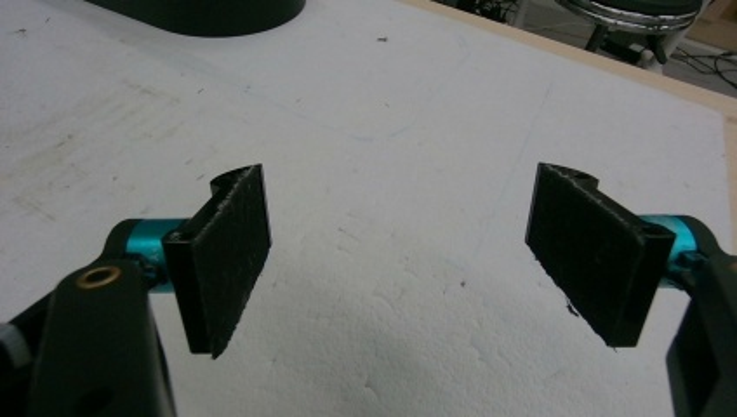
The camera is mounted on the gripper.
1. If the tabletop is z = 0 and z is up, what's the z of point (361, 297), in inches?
0.0
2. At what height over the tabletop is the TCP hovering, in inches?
2.5
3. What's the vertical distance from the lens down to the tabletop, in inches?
6.1
